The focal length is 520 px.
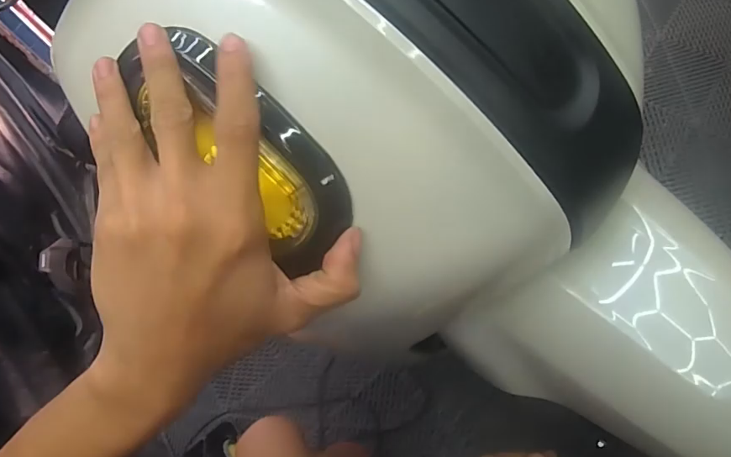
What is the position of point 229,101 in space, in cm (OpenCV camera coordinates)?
(-5.8, -5.4, 21.1)

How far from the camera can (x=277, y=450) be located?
2.037ft

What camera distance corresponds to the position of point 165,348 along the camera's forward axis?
0.716 feet

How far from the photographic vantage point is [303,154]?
0.875 ft

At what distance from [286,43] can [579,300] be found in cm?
26.5

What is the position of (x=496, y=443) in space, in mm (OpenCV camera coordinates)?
(235, 384, 841)

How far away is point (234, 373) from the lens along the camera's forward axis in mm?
1211

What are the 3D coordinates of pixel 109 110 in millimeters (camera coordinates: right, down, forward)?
(-126, -56, 229)

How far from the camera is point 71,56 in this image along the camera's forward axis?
0.261 meters

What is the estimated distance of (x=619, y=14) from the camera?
0.920ft

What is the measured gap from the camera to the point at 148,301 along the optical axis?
212mm

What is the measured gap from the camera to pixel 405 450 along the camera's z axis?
91.2 centimetres

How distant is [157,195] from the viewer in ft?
0.698
